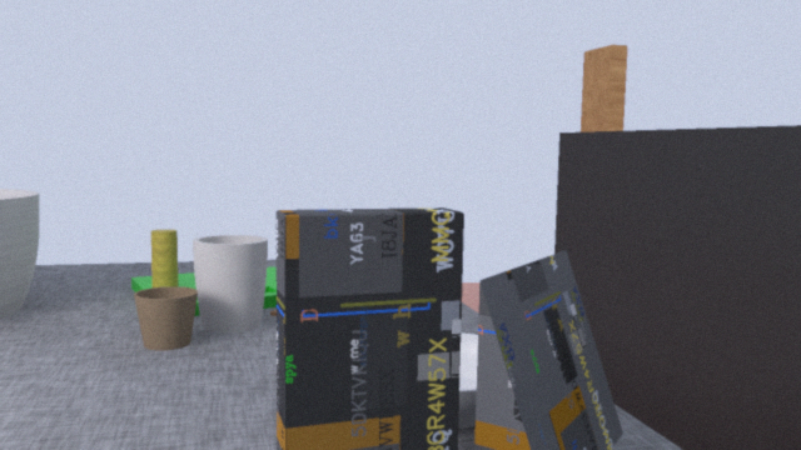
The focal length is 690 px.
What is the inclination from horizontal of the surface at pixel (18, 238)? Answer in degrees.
86
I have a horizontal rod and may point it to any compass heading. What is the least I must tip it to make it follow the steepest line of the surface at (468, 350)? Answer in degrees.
65
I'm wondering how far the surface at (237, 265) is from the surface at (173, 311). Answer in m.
0.07
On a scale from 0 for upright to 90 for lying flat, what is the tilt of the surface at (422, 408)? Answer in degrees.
0
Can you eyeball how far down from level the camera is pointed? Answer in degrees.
6
